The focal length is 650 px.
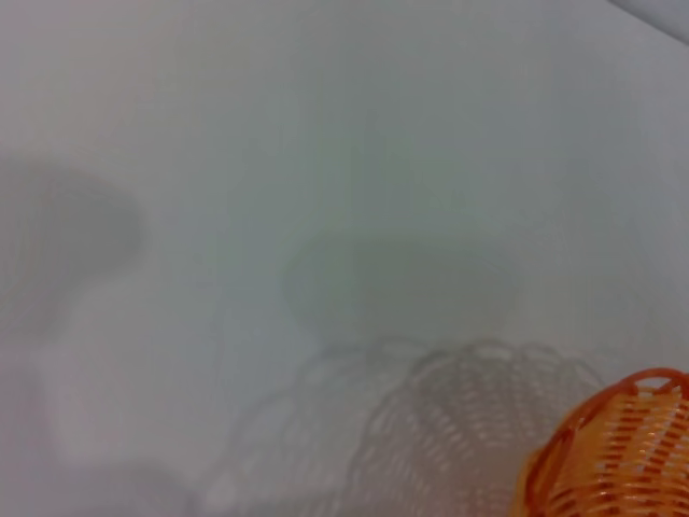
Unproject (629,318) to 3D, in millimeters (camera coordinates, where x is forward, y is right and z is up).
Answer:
(338, 149, -29)

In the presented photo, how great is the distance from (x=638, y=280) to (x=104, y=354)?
0.28 metres

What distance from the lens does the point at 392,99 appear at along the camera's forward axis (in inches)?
11.06

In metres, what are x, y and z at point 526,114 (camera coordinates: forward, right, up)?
(0.333, 0.096, 0.074)

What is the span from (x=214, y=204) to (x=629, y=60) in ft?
1.01

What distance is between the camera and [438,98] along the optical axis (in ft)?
0.98

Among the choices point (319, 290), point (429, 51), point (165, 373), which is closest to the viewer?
point (165, 373)

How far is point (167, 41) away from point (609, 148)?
0.26m

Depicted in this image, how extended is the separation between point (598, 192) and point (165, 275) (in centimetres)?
24.6

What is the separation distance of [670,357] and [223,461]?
0.26m

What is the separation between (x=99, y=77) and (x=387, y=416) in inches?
5.89

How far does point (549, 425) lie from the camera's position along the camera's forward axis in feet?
0.93

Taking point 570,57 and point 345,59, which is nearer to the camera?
point 345,59

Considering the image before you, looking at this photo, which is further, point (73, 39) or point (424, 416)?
point (424, 416)

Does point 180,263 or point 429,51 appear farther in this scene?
point 429,51

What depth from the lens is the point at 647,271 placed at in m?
0.36

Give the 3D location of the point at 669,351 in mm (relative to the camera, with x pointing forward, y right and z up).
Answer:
(351, 176, -48)

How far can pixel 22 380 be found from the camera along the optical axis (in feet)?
0.57

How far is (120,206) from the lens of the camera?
20.0 cm

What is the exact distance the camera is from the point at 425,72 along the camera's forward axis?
0.30m

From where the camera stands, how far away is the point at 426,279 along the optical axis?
0.27 meters

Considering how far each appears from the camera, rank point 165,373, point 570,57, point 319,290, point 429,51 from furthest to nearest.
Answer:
point 570,57 → point 429,51 → point 319,290 → point 165,373

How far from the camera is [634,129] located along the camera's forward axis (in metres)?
0.39
